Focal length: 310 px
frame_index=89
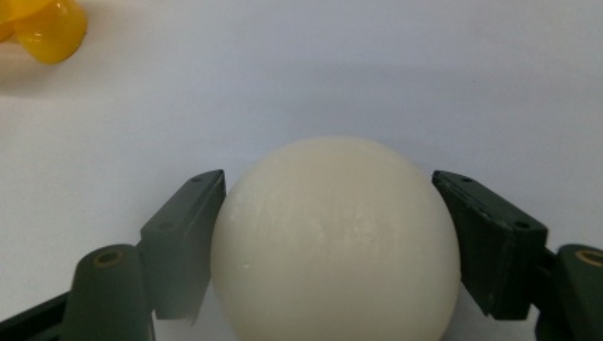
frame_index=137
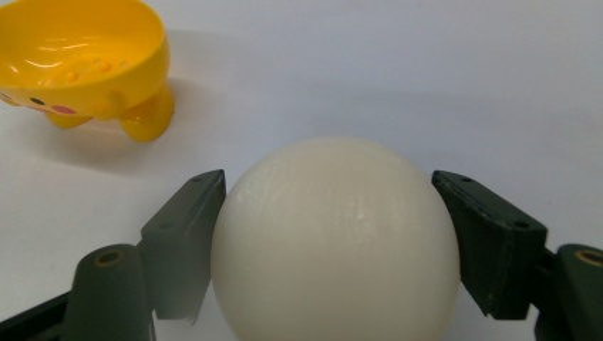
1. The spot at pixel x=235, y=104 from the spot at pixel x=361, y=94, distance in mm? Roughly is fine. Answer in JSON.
{"result_mm": 80}
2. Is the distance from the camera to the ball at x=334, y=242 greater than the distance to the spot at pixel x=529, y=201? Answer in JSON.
{"result": false}
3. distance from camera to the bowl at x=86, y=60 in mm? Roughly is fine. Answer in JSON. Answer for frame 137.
{"result_mm": 197}
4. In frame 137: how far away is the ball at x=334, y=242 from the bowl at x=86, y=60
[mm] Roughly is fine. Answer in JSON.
{"result_mm": 214}
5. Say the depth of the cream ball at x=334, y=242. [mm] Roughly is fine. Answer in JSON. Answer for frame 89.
{"result_mm": 66}
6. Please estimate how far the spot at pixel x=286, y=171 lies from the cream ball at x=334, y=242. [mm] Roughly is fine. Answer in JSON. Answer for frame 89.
{"result_mm": 21}
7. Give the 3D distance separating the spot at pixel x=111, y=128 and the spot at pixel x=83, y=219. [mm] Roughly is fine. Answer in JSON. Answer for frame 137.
{"result_mm": 62}
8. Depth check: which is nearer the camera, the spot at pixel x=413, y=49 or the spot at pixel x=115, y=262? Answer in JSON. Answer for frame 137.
{"result": "spot at pixel x=115, y=262"}
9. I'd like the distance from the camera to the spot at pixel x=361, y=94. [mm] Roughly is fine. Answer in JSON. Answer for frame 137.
{"result_mm": 191}
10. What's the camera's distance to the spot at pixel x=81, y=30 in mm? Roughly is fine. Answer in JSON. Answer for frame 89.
{"result_mm": 178}
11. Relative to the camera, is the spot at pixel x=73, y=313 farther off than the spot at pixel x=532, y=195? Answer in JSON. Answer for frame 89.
{"result": false}
